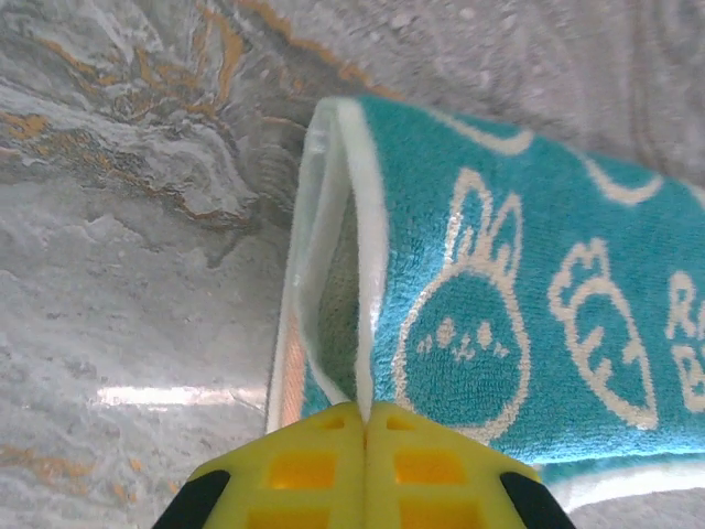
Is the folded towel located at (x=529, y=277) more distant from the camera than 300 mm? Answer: No
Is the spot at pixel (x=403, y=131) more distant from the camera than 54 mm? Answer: Yes
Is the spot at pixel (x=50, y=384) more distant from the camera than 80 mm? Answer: Yes
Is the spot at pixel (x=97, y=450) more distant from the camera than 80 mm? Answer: Yes
